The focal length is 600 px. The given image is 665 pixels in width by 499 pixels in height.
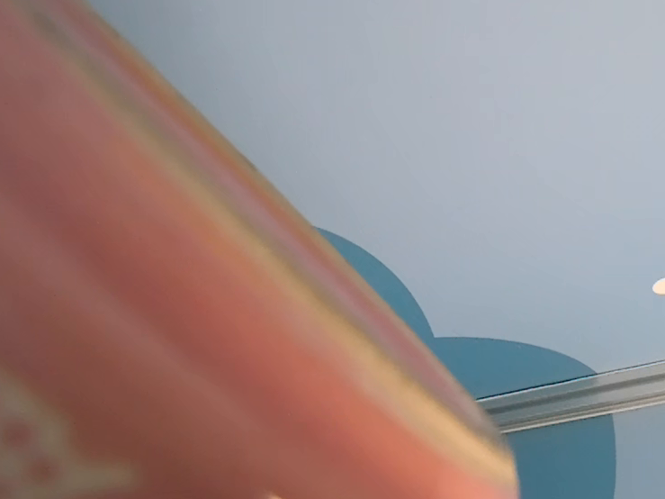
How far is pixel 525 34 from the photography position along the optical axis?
0.338 metres

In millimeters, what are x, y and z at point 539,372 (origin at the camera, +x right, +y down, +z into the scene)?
(231, 131, 642)

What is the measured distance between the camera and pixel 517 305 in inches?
21.42

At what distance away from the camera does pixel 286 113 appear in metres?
0.391

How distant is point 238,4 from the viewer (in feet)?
1.111

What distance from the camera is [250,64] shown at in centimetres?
36.6

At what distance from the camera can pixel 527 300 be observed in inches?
21.11

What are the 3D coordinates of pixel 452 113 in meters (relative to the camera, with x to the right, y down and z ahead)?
(0.075, -0.073, 0.383)

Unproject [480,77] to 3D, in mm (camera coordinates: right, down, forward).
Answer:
(87, -88, 360)

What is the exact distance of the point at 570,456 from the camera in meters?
0.635

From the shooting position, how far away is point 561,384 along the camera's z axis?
65.1 cm

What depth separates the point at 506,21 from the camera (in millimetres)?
333
